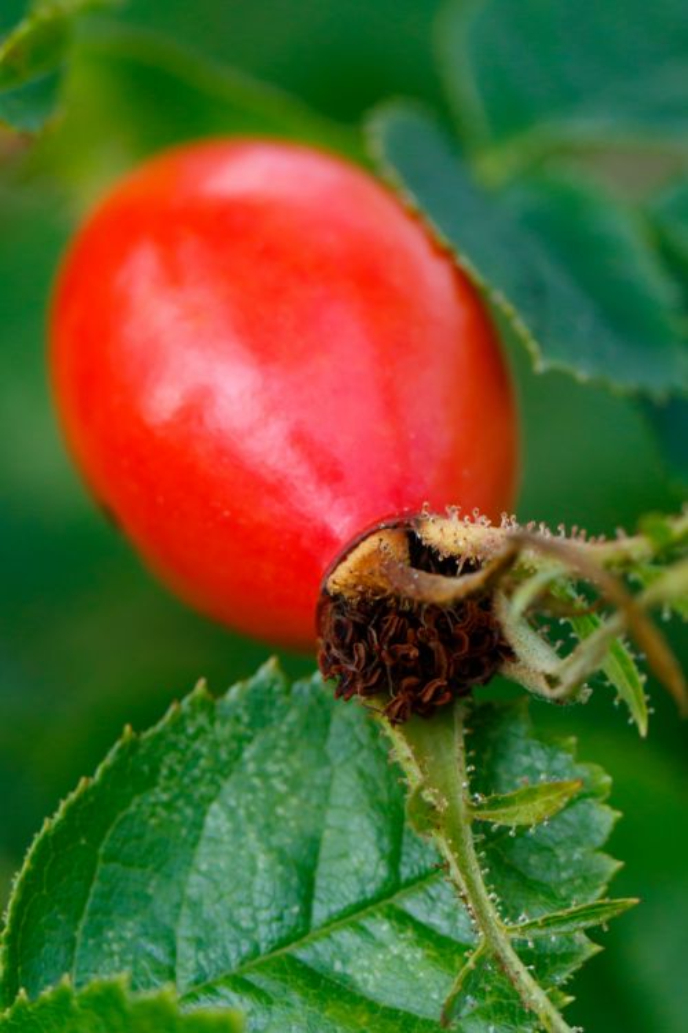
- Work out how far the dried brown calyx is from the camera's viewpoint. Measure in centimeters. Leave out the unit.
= 7.3
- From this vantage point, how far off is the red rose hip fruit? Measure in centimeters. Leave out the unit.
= 7.5
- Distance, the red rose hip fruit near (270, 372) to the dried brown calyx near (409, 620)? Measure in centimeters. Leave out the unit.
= 1.0
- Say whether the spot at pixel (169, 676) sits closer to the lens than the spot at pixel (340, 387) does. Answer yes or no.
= no
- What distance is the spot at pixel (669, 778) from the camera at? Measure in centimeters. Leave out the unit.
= 10.0
